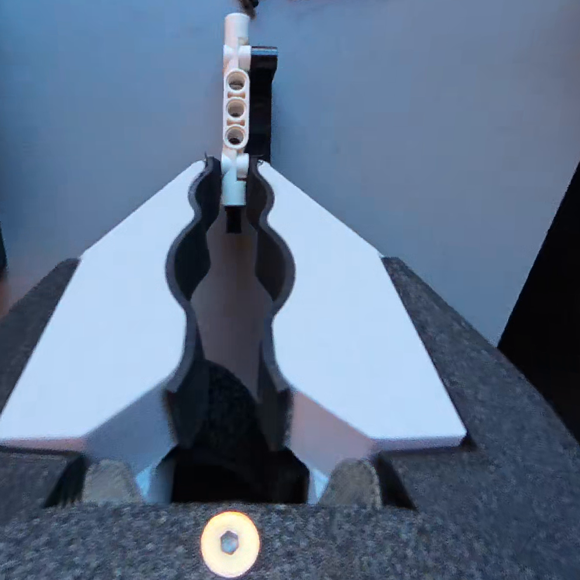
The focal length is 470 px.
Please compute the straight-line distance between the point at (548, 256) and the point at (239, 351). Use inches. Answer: About 5.6 in apart.
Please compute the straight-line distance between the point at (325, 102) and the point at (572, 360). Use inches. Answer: About 5.3 in apart.
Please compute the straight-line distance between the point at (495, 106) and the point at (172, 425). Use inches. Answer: About 6.1 in apart.
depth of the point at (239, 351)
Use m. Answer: Roughly 0.165 m.
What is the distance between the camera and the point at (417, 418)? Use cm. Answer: Around 7.3 cm.
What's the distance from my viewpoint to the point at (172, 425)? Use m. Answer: Maybe 0.073 m.
